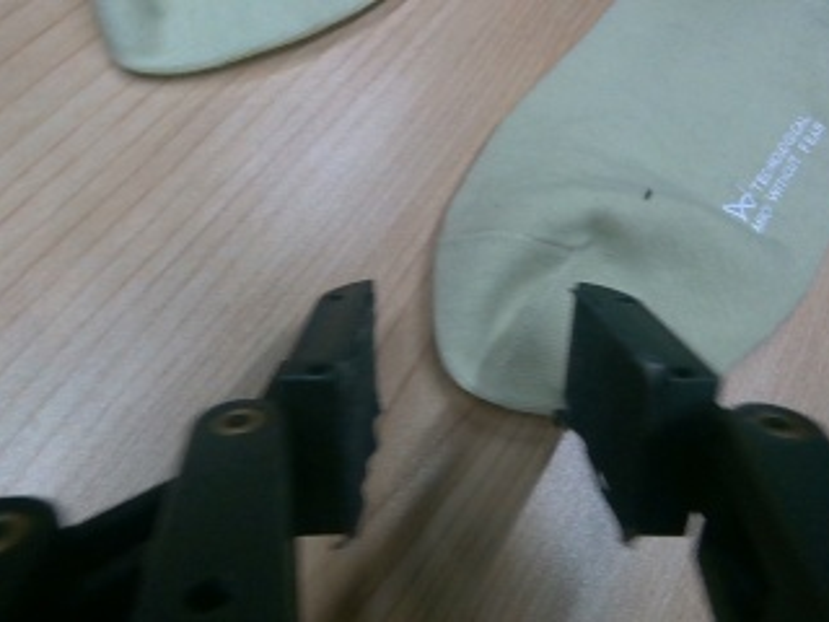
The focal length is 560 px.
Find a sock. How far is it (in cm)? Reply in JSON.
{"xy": [656, 187], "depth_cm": 12.1}
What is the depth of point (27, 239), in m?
0.11
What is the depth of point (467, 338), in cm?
11.1
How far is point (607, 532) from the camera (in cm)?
10.6
